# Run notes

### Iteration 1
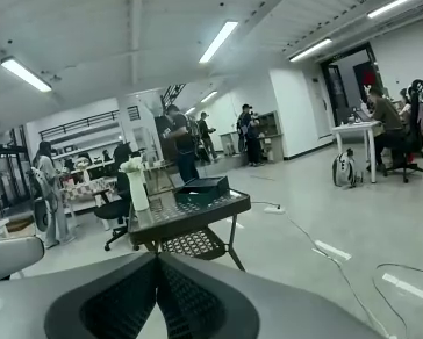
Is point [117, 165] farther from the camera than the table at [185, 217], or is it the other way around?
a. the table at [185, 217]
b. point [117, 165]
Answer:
b. point [117, 165]
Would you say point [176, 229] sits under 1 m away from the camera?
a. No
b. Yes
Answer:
b. Yes
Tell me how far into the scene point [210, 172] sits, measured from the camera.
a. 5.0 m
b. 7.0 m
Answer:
a. 5.0 m
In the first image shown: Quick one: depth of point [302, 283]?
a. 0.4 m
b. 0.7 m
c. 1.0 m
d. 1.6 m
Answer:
c. 1.0 m

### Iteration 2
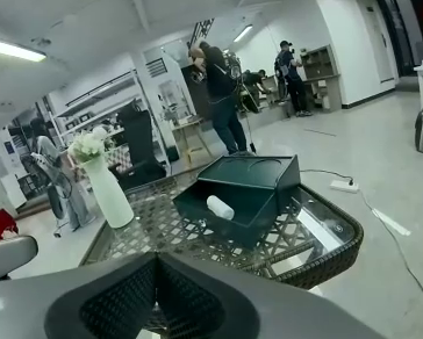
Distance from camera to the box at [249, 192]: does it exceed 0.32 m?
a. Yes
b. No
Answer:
a. Yes
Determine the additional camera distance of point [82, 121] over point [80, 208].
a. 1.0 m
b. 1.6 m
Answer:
a. 1.0 m
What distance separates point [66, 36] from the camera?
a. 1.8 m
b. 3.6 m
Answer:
a. 1.8 m

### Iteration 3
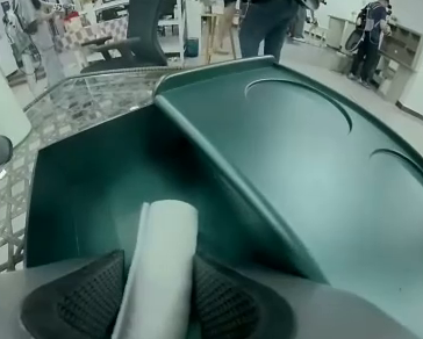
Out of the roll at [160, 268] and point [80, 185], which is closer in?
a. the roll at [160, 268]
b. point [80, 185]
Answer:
a. the roll at [160, 268]
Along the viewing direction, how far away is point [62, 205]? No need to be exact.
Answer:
0.1 m

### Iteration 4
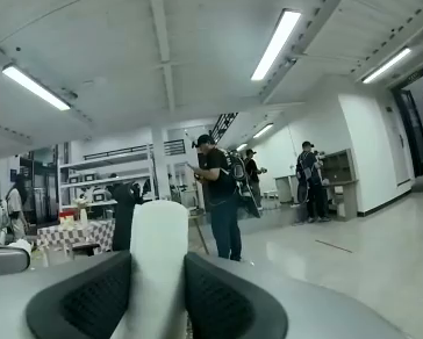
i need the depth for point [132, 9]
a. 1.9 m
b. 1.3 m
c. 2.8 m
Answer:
b. 1.3 m
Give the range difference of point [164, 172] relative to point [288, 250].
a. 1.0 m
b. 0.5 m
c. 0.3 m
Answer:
a. 1.0 m
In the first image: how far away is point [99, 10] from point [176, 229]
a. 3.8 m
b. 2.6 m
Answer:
b. 2.6 m
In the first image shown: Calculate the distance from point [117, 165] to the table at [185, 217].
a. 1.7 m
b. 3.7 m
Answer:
a. 1.7 m
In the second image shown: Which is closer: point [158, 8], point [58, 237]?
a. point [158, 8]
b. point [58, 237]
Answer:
b. point [58, 237]
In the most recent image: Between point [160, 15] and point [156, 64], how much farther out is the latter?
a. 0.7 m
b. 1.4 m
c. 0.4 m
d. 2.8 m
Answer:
a. 0.7 m
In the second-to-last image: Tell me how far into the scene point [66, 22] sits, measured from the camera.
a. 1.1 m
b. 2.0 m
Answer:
a. 1.1 m
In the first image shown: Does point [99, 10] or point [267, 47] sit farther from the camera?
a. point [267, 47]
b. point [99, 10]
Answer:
a. point [267, 47]
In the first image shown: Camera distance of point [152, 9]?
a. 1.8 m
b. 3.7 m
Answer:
a. 1.8 m
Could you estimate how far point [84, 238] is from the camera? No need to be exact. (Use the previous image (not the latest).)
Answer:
0.1 m
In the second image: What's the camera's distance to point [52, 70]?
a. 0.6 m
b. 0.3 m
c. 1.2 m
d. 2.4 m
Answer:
d. 2.4 m
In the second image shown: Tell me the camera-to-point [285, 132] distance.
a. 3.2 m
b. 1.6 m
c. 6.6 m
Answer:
a. 3.2 m
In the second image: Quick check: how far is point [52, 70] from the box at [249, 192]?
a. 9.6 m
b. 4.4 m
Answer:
b. 4.4 m
